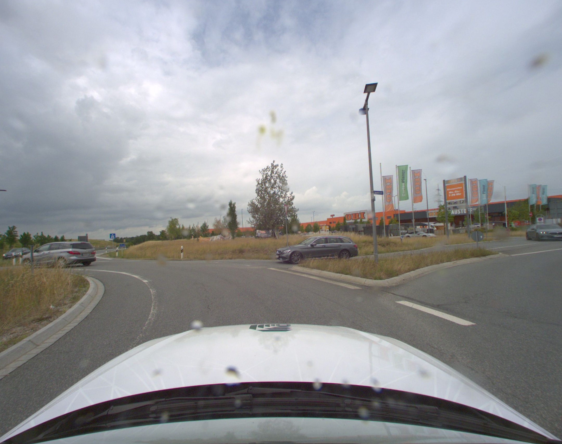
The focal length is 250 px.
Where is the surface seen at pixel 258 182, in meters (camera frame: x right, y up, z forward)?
(-3.25, 5.27, 34.06)

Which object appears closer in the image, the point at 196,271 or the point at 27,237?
the point at 196,271

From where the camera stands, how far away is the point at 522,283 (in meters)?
7.33

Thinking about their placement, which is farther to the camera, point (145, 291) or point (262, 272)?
point (262, 272)

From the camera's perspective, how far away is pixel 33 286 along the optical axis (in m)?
6.08

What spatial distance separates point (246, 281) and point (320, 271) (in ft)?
9.55

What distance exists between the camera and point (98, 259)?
50.3 feet

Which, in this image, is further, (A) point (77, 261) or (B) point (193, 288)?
(A) point (77, 261)

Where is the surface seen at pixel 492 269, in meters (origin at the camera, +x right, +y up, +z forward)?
(7.83, -1.75, 9.86)

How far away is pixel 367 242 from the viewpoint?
24006 millimetres

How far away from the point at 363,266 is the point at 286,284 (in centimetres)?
338

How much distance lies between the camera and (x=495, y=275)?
28.1ft

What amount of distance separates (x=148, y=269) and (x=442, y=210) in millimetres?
48979

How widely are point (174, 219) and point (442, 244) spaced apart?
4832cm

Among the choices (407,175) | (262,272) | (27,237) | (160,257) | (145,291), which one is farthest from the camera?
(27,237)

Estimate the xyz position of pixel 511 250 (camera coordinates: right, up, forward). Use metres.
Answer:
(14.00, -1.73, 16.25)

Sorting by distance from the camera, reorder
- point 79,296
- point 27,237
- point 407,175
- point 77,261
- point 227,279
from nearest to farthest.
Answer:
1. point 79,296
2. point 227,279
3. point 77,261
4. point 407,175
5. point 27,237

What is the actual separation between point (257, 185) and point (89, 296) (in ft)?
95.4

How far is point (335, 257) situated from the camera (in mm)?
11412

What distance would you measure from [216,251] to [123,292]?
1460 cm

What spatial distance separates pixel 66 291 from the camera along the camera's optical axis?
21.8ft

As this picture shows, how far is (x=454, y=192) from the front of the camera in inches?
1226

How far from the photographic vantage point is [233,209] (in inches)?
1580
